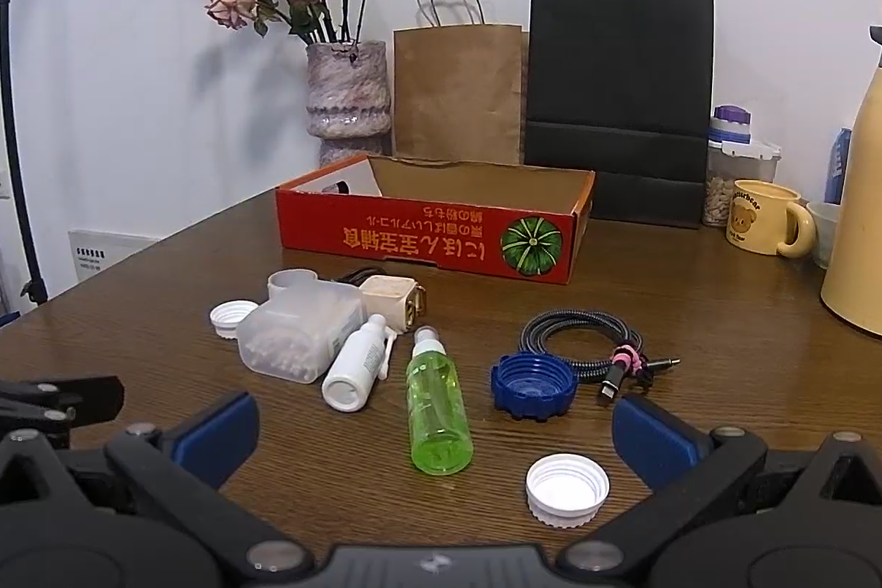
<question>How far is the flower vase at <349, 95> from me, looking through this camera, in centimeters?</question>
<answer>78.1cm.</answer>
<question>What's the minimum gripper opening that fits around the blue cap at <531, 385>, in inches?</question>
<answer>2.1in.</answer>
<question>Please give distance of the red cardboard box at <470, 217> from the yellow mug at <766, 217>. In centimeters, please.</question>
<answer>38.8cm.</answer>
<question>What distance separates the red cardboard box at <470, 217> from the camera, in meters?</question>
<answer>0.525m.</answer>
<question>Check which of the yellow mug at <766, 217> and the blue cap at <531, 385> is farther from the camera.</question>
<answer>The yellow mug.</answer>
